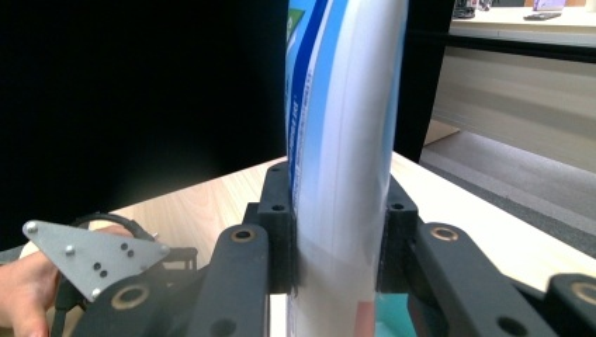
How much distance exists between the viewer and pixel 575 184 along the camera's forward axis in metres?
1.533

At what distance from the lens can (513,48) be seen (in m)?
0.918

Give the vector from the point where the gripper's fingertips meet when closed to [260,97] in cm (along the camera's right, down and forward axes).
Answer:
(-11.8, -21.6, 79.7)

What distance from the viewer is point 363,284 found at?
72mm

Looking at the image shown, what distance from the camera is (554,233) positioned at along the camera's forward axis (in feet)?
4.180

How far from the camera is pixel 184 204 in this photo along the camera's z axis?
48.6cm

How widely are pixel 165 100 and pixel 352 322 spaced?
2.751 feet

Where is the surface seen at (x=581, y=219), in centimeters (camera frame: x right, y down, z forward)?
(124.1, 22.7, 132.8)

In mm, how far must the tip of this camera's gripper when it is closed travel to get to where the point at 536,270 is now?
342

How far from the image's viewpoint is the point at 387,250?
0.261 feet

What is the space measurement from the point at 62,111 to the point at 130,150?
0.170 metres

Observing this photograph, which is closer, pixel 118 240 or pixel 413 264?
pixel 413 264

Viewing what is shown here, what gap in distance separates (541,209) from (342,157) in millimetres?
1761

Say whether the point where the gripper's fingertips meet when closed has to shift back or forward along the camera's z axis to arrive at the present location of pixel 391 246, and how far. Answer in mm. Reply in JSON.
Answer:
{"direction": "back", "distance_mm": 33}

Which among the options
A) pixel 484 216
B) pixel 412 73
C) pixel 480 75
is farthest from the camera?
pixel 480 75

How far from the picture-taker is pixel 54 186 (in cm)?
77.1

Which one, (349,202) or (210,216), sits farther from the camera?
(210,216)

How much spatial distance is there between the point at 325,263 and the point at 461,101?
175.7cm

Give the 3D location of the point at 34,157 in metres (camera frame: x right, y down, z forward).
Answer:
(-0.629, -0.024, 0.725)

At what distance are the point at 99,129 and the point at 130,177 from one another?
0.499 feet

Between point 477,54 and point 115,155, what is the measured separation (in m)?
1.548

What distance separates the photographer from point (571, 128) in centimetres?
121.1

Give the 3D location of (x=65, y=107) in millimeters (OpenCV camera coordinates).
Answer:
(-544, -142, 710)

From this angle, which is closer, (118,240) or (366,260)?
(366,260)

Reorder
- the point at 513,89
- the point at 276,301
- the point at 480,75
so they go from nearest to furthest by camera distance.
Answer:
the point at 276,301 → the point at 513,89 → the point at 480,75

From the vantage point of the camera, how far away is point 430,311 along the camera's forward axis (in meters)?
0.067

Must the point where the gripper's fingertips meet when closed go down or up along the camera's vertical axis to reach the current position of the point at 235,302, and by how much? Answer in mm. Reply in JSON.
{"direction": "down", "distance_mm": 16}
